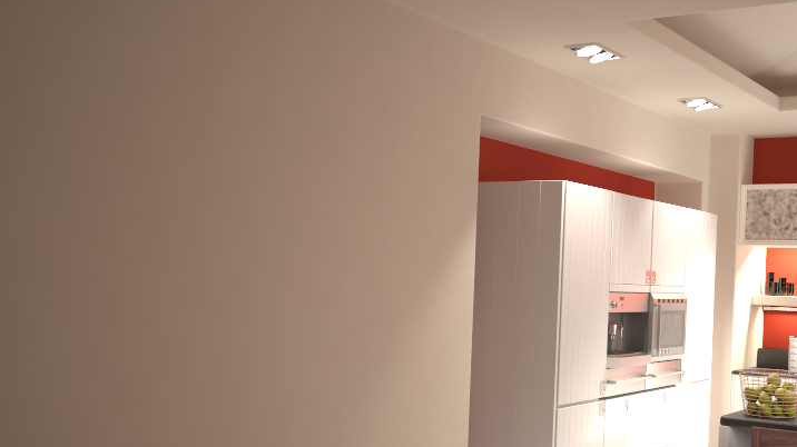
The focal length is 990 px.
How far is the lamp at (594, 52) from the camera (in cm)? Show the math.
Opposite edges: (567, 46), (621, 56)
Actual size ≈ 31.0 cm
Size in the image = √((621 − 567)² + (56 − 46)²) = 55 px
Depth = focal length × actual size / size in the image = 990 × 31.0 / 55 = 558.0 cm
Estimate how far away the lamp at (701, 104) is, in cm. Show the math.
Opposite edges: (678, 99), (719, 106)
Actual size ≈ 29.6 cm
Size in the image = √((719 − 678)² + (106 − 99)²) = 42 px
Depth = focal length × actual size / size in the image = 990 × 29.6 / 42 = 697.7 cm
